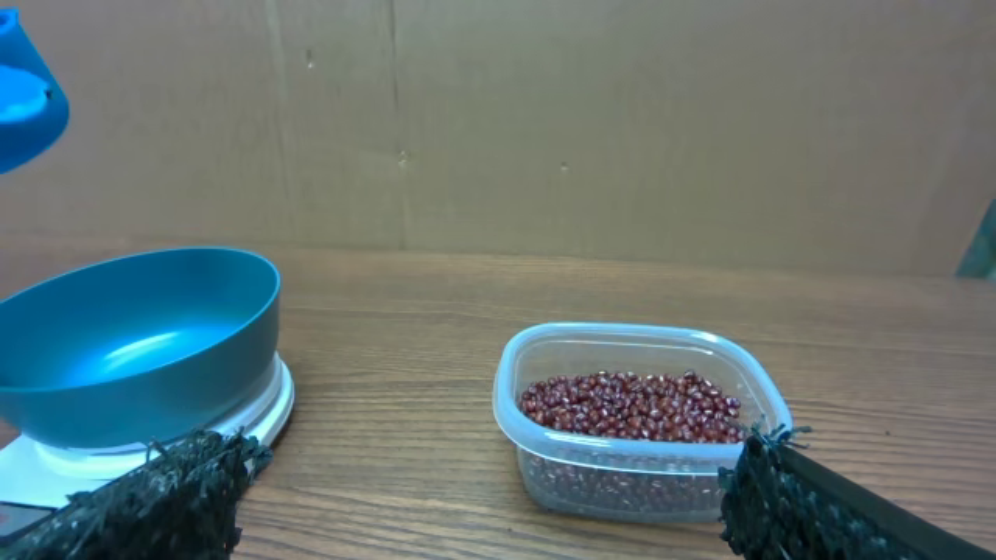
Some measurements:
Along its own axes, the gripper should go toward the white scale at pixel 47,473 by 26.2 centimeters left and 15.6 centimeters down.
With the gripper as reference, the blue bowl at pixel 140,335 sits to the left.
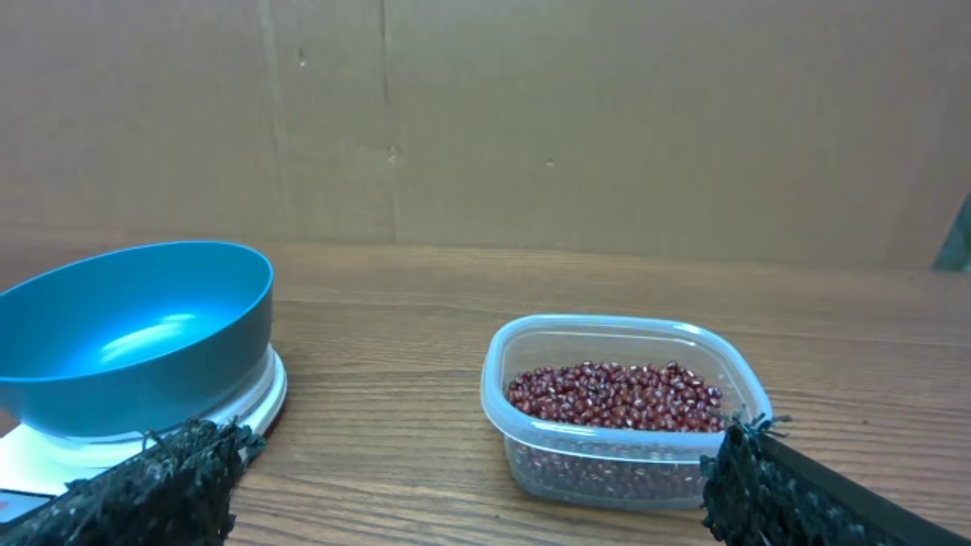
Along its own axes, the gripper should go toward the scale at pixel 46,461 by 26.2 centimeters left and 15.5 centimeters down.
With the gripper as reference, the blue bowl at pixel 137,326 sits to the left.
